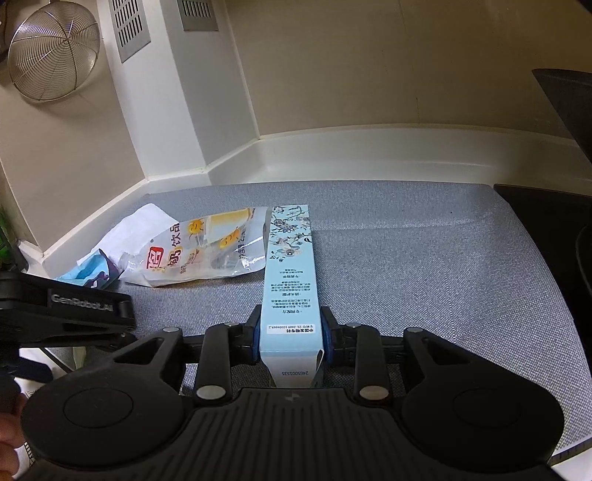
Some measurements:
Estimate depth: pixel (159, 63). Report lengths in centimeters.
29.1
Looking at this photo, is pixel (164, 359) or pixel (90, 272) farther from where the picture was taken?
pixel (90, 272)
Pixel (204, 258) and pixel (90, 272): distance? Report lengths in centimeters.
13.2
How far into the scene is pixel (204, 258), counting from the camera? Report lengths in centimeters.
23.6
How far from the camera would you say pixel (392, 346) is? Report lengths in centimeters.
8.6
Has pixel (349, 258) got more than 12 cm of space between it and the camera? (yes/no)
Yes.
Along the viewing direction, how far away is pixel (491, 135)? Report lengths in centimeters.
30.3
